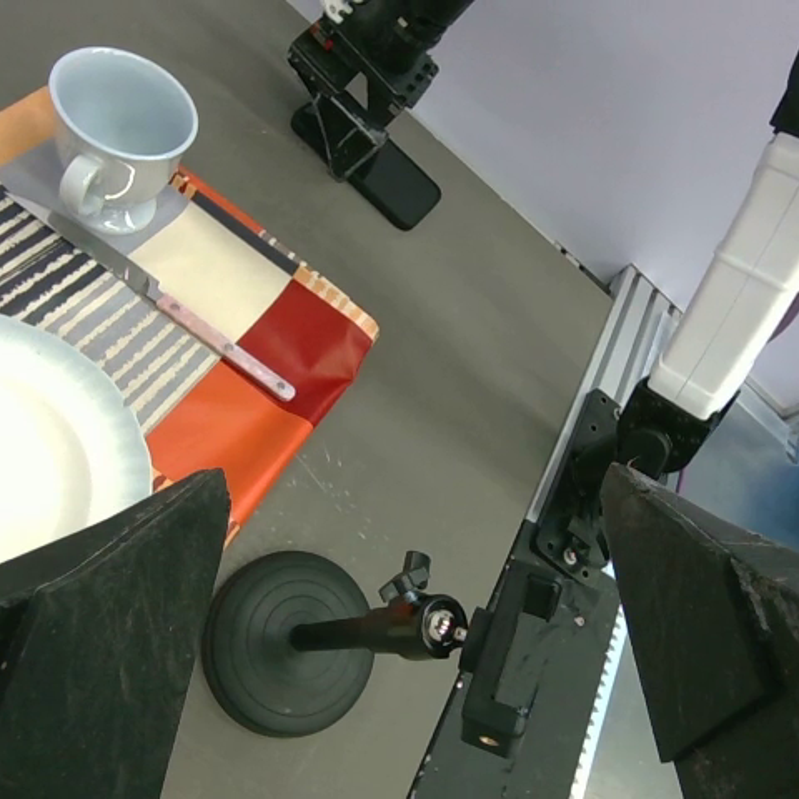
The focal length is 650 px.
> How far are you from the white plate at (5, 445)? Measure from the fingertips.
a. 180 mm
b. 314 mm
b
